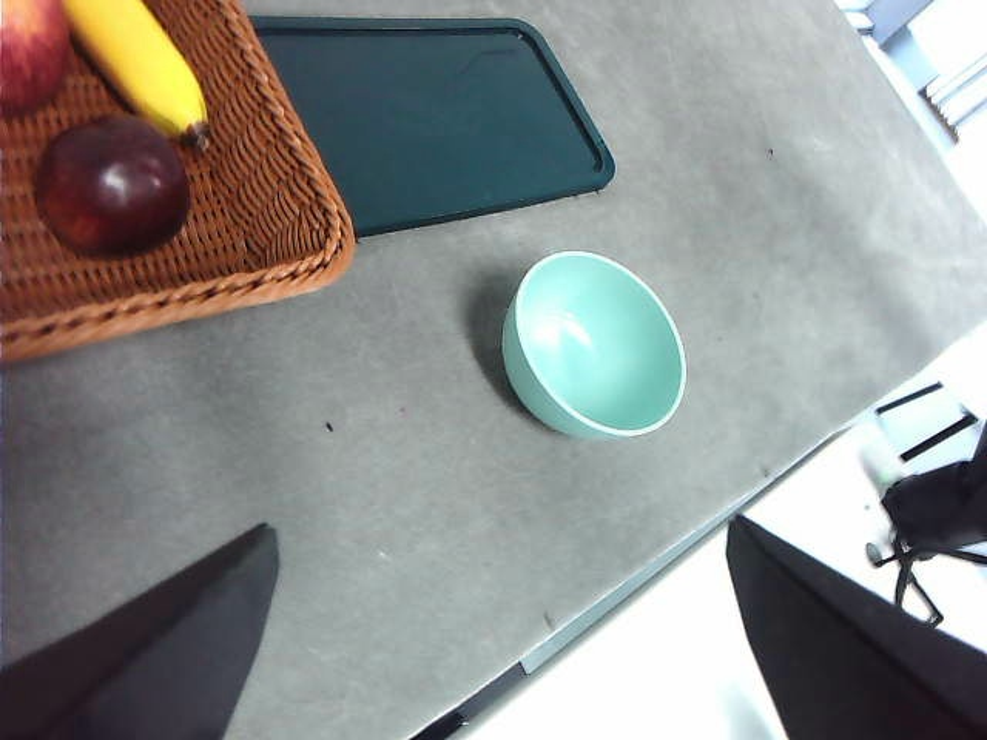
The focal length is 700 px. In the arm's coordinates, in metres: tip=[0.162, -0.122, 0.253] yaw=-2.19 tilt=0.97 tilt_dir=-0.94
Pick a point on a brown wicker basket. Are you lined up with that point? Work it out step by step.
Brown wicker basket: pixel (266, 238)
Spot straight below the gripper: (280, 692)
Gap right in the image ≈ -0.048 m
Gap up in the image ≈ 0.214 m
Image right, in the arm's axes = (cos(yaw), sin(yaw)) = (cos(-2.19), sin(-2.19)) = (-0.580, -0.814)
Image up, in the arm's axes = (-sin(yaw), cos(yaw)) = (0.814, -0.580)
Move = gap right * image right + gap up * image up = -0.048 * (-0.580, -0.814) + 0.214 * (0.814, -0.580) = (0.202, -0.085) m
New position = tip + move = (0.162, -0.122) + (0.202, -0.085) = (0.364, -0.207) m
Distance to move = sqrt(0.202^2 + (-0.085)^2) = 0.219 m
Lined up (within 0.02 m)? 0.219 >= 0.02, so no
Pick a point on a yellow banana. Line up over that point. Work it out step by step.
Yellow banana: pixel (117, 31)
Spot straight below the gripper: (280, 692)
Gap right in the image ≈ -0.136 m
Gap up in the image ≈ 0.284 m
Image right, in the arm's axes = (cos(yaw), sin(yaw)) = (cos(-2.19), sin(-2.19)) = (-0.580, -0.814)
Image up, in the arm's axes = (-sin(yaw), cos(yaw)) = (0.814, -0.580)
Move = gap right * image right + gap up * image up = -0.136 * (-0.580, -0.814) + 0.284 * (0.814, -0.580) = (0.310, -0.054) m
New position = tip + move = (0.162, -0.122) + (0.310, -0.054) = (0.472, -0.176) m
Distance to move = sqrt(0.310^2 + (-0.054)^2) = 0.315 m
Already lined up (within 0.02 m)? 0.315 >= 0.02, so no
